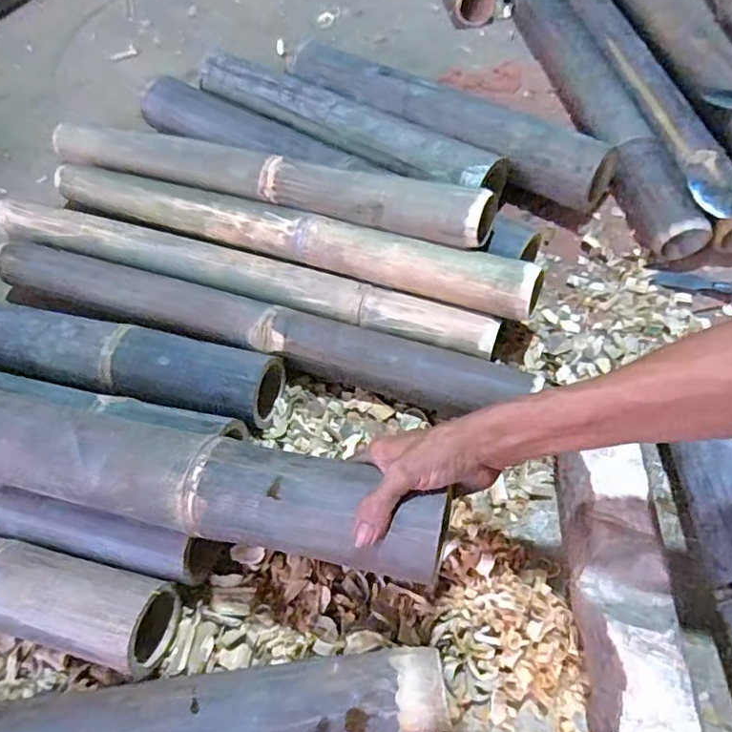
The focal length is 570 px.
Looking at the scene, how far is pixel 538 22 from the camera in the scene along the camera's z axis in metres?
0.82

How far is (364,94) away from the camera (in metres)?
0.73

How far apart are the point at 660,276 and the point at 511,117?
0.25m

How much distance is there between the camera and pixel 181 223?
26.42 inches

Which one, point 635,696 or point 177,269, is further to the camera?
point 177,269

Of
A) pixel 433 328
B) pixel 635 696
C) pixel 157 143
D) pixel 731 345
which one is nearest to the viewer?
pixel 731 345

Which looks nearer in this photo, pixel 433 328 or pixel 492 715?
pixel 492 715

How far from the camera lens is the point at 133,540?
455 millimetres

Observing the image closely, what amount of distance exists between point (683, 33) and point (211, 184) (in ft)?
2.12

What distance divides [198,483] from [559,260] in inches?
18.37

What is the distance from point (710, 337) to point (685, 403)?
4.0 centimetres

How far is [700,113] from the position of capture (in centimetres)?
67.0

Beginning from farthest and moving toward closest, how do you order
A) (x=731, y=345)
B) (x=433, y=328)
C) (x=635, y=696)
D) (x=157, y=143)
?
(x=157, y=143) > (x=433, y=328) > (x=635, y=696) > (x=731, y=345)

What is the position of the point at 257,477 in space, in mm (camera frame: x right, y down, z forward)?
(-78, 80, 407)

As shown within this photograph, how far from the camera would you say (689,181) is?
0.61 meters

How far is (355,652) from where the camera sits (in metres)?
0.45

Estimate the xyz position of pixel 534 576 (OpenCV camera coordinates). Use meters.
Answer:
(0.144, 0.179, 0.479)

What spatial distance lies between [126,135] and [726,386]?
0.75 metres

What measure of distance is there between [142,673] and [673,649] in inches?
15.67

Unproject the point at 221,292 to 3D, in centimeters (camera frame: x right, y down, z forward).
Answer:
(-15.4, -7.9, 60.7)

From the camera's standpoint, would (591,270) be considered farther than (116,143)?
No

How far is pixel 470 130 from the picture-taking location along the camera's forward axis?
2.191ft

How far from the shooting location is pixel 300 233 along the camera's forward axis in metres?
0.61
